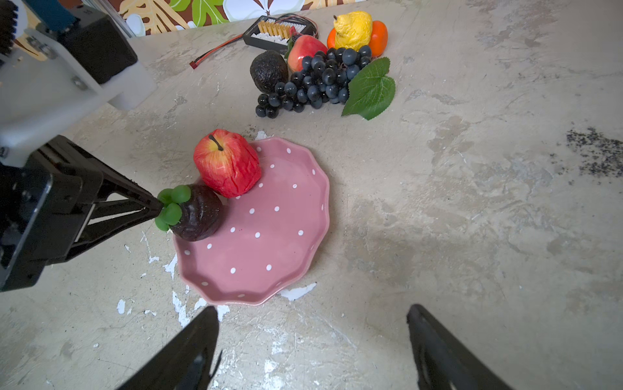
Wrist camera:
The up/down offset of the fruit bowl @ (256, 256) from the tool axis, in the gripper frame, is 3.1 inches down.
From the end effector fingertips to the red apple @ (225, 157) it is 7.3 inches.
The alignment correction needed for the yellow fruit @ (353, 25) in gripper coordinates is 2.2 inches right and 5.8 inches up.
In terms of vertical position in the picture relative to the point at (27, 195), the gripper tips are further down.
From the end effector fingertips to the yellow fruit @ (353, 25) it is 13.1 inches.
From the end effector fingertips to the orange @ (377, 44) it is 14.4 inches.
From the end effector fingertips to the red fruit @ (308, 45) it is 13.8 inches.
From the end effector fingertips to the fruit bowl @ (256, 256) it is 6.4 inches.
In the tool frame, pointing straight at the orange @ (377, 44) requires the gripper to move up.
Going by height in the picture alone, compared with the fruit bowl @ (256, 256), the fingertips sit lower.
